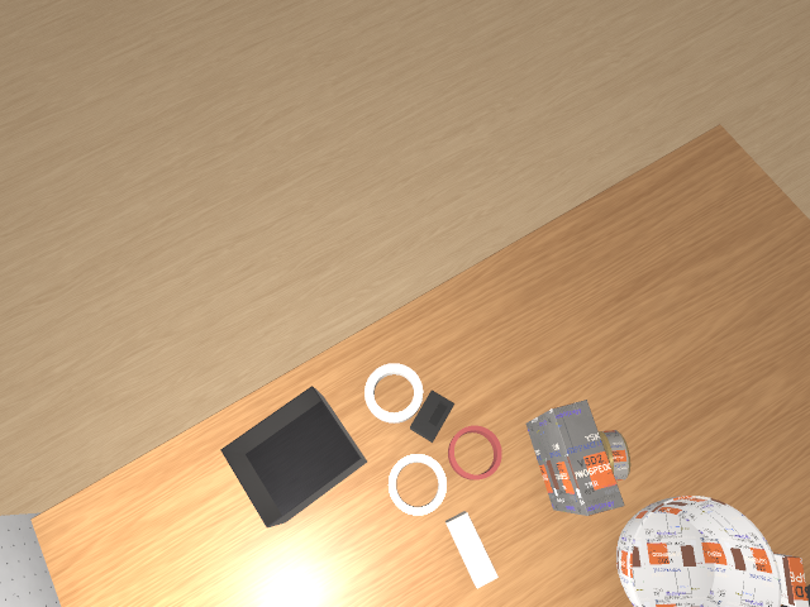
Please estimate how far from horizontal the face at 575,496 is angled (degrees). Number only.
89
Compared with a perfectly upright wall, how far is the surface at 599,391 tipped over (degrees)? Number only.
90
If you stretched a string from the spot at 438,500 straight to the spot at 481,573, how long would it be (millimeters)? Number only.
132
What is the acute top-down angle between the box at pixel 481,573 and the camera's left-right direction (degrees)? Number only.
65
